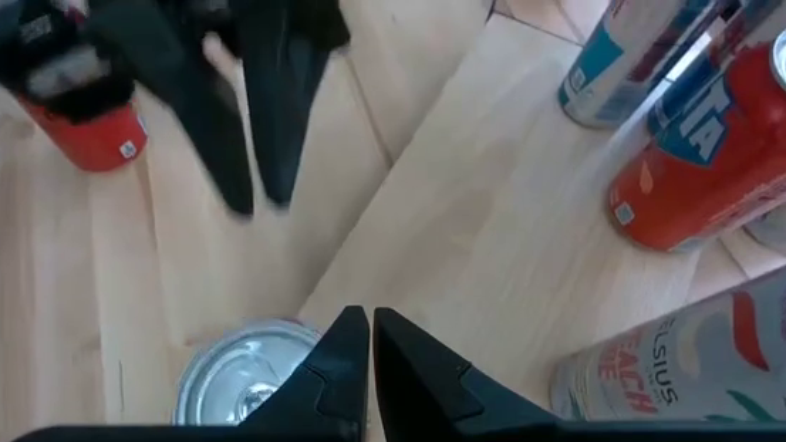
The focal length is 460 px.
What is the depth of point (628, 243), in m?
0.289
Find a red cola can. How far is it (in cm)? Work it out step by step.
Pixel: (708, 178)
Endpoints: (684, 109), (778, 202)
Span in pixels = √((778 - 684)² + (202 - 109)²) = 132 px
Physical span ≈ 6.1 cm
Depth = focal length × physical span / span in pixels = 460 × 6.1 / 132 = 21.3 cm
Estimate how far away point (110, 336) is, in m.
0.317
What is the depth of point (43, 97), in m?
0.186
